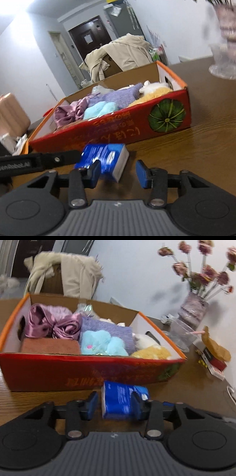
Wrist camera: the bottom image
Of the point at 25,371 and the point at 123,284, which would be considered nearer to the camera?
the point at 25,371

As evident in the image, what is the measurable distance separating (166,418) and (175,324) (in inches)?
18.19

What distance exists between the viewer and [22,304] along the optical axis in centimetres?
19.1

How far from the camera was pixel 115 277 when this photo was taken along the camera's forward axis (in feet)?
4.406

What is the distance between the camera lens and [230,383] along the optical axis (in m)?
0.484

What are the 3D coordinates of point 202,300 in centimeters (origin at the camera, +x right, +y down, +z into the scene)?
(40.4, -27.8, 51.2)

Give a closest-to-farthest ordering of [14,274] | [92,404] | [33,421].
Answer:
[33,421] < [92,404] < [14,274]

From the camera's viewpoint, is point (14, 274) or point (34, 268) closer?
point (34, 268)

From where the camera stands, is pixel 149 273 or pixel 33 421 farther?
pixel 149 273

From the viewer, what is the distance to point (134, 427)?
17.7cm

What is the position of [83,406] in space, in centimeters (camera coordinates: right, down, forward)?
(-2.6, 3.7, 9.7)

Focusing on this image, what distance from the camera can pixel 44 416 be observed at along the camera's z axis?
7.0 centimetres

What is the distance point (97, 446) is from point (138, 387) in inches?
6.42

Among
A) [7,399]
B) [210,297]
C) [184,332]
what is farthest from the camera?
[210,297]

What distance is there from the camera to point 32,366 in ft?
0.414

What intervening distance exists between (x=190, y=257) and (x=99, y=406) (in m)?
0.973

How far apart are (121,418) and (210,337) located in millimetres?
666

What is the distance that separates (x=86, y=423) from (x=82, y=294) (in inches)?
35.47

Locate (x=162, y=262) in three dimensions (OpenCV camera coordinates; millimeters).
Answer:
(339, -719, 799)

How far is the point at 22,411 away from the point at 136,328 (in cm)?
36.2

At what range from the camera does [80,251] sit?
1997 millimetres

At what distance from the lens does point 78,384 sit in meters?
0.179

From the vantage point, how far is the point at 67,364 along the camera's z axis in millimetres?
144
